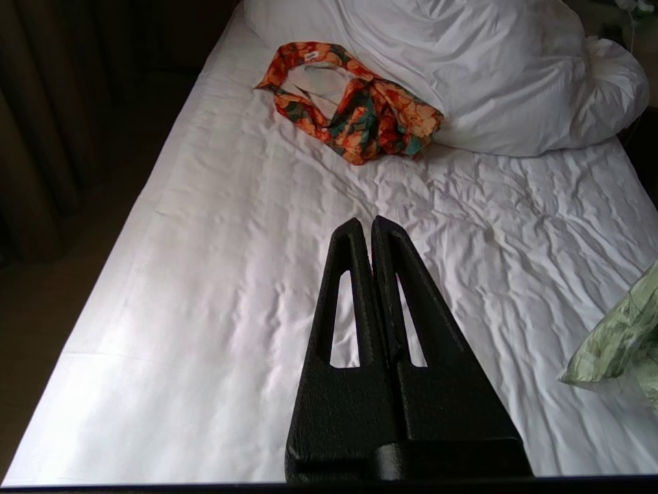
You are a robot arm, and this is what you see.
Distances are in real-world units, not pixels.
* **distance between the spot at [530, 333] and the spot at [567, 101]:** 61.4 cm
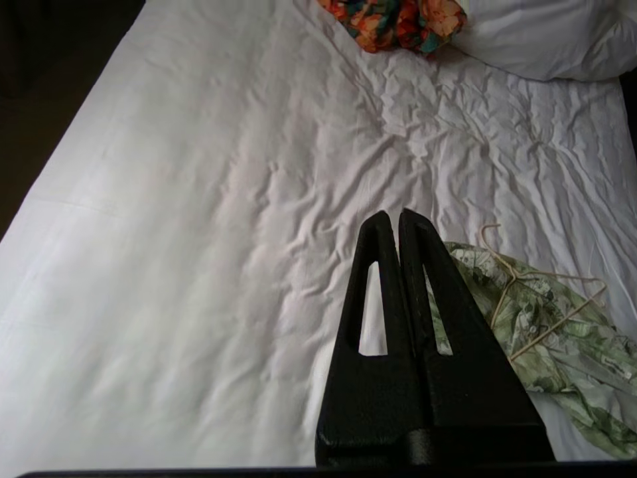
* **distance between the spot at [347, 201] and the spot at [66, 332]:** 43.9 cm
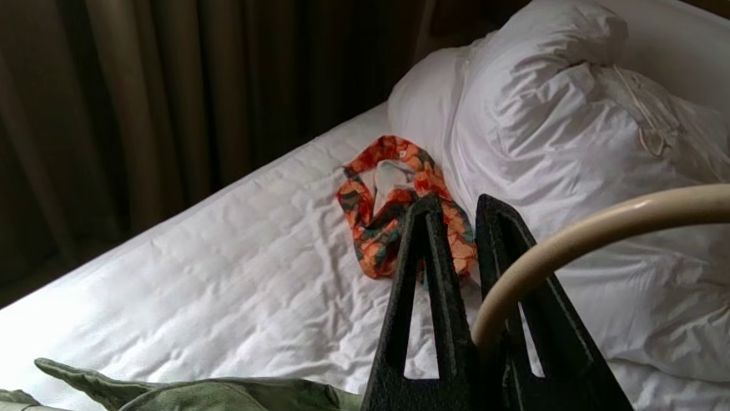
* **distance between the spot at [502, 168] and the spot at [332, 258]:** 39.3 cm
